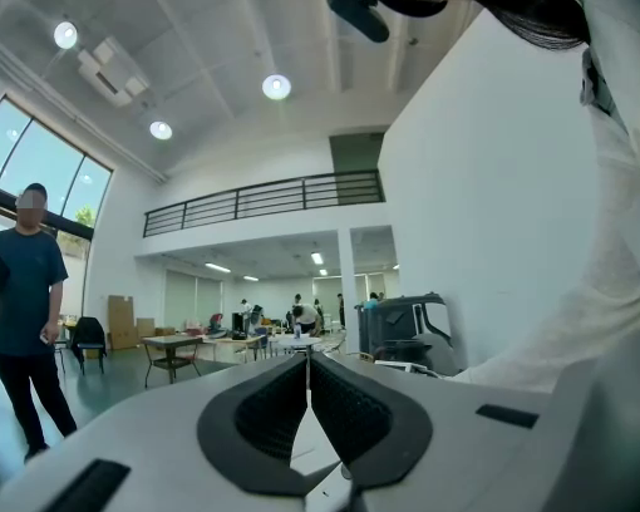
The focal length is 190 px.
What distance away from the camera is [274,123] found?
3.910 m

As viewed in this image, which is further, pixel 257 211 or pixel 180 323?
pixel 180 323

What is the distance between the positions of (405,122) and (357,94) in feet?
8.499

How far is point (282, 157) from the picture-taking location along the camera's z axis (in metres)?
3.902

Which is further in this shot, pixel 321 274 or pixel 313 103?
pixel 321 274

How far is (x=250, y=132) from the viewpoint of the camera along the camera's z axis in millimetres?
3951

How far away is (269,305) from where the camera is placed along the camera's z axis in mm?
5460

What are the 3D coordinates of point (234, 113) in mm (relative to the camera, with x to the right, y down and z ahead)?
(-2037, -3534, 3755)

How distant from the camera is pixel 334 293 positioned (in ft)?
17.880

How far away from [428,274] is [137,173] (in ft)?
21.918

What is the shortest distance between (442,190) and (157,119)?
232.64 inches

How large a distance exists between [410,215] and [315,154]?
2.507 meters

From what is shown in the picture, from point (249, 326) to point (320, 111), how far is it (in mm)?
5280

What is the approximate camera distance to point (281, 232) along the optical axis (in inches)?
133.52

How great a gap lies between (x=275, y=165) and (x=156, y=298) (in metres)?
4.698

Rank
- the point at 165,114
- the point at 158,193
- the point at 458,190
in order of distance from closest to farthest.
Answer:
the point at 458,190, the point at 165,114, the point at 158,193

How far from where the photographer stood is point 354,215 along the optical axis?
3.378 meters

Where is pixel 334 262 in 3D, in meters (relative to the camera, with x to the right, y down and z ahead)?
(0.387, 0.183, 5.042)

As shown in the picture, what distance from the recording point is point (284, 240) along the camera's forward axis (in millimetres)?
3625

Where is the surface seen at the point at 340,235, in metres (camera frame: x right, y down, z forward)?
(0.367, -0.364, 3.329)

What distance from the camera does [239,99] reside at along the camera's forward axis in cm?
341.9

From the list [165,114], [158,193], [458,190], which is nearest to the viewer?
[458,190]

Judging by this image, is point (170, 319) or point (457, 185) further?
point (170, 319)
